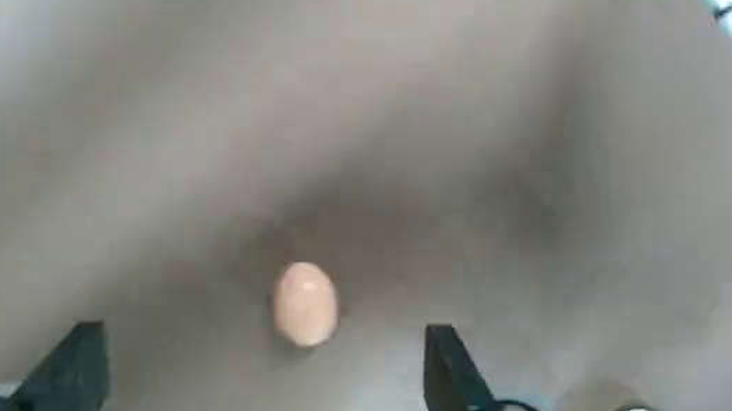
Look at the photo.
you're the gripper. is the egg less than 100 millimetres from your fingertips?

no

